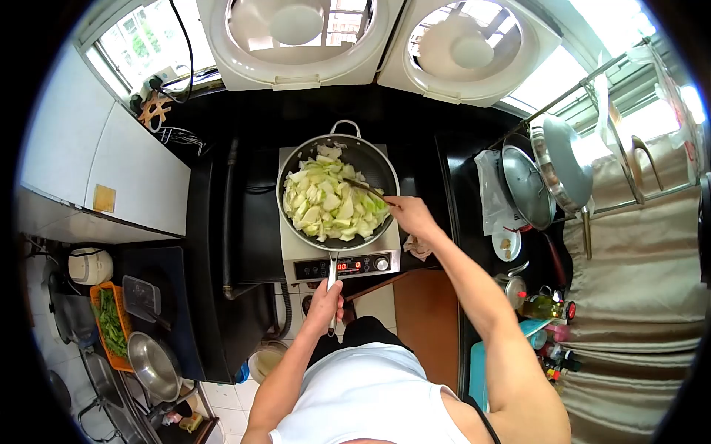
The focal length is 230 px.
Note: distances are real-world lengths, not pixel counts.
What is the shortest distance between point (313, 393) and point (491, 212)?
74.2cm

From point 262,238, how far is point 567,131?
1289 mm

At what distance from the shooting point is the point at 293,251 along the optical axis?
2.030 ft

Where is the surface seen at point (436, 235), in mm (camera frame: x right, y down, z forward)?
(136, 11, 441)

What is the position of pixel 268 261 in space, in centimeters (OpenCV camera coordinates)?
(-49.9, 16.1, 105.7)

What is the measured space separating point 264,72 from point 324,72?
0.130 meters

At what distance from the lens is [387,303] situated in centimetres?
142.2

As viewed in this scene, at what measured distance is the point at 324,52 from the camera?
377 millimetres

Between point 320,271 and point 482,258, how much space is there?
2.284 ft

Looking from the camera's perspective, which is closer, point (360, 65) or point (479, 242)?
point (360, 65)

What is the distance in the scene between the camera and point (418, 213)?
1.553 ft

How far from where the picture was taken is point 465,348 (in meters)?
0.654

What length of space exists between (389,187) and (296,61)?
434 millimetres

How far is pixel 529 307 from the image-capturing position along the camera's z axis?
2.226 feet

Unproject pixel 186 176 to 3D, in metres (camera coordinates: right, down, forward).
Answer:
(-0.554, -0.164, 0.516)

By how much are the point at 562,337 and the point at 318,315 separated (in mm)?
888

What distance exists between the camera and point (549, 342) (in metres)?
0.602

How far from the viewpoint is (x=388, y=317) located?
1401 millimetres

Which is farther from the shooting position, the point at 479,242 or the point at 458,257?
the point at 479,242

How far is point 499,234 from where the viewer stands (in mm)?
718
